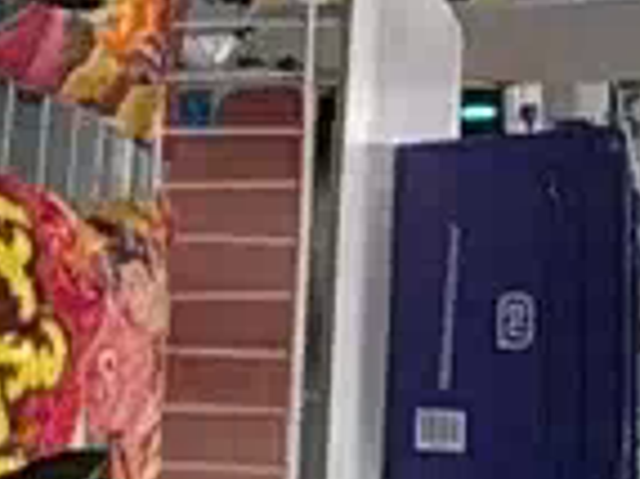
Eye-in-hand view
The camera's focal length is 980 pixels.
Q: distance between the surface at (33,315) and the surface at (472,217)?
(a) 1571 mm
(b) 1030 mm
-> b
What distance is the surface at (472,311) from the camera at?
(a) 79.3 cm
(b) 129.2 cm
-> b
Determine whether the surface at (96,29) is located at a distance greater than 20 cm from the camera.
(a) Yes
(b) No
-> a
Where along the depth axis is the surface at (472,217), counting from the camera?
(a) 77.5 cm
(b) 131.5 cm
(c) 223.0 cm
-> b
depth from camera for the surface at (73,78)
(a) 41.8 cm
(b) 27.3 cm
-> a
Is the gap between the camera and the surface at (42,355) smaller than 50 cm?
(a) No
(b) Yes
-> b
